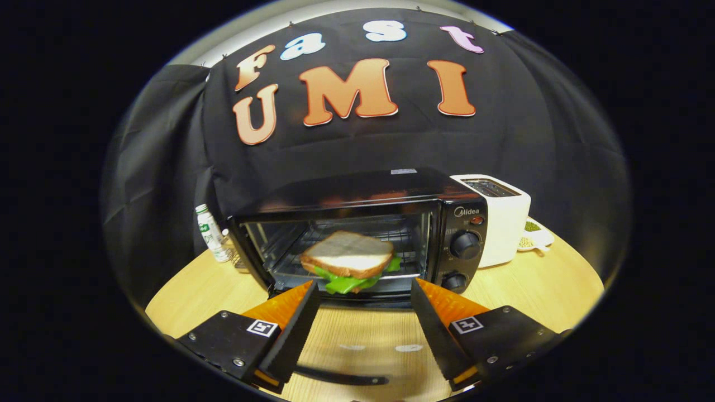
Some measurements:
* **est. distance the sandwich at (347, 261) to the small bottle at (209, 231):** 38.9 cm
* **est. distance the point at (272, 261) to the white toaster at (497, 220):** 36.3 cm
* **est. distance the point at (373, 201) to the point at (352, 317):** 19.5 cm
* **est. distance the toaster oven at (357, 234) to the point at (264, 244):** 13.9 cm
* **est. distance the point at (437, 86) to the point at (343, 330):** 79.9 cm
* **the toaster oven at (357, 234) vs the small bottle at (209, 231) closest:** the toaster oven
